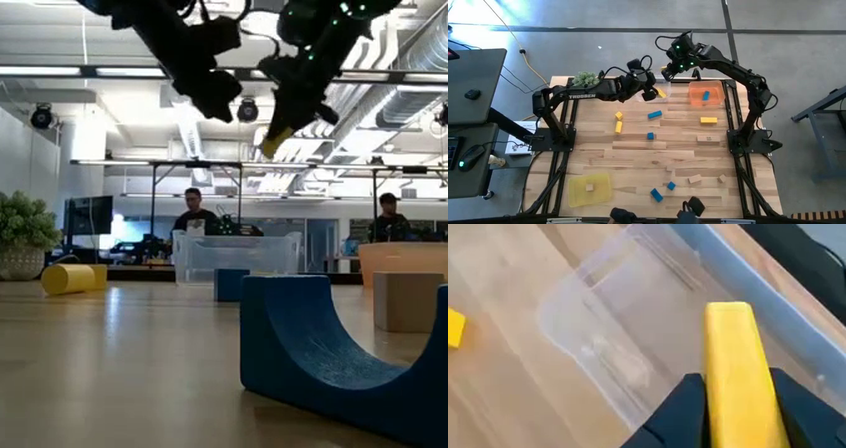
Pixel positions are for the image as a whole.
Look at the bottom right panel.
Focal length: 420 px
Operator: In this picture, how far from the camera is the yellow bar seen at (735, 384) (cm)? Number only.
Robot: 8.9
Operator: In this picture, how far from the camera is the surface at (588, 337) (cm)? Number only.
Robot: 37.8
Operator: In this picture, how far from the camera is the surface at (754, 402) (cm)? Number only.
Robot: 8.6
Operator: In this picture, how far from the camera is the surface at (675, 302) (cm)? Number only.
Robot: 36.7
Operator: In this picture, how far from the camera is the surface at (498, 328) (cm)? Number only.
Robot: 40.0
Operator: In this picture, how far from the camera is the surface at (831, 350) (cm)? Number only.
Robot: 28.1
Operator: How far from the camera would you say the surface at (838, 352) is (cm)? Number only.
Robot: 26.6
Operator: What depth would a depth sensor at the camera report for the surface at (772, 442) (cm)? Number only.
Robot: 7.5
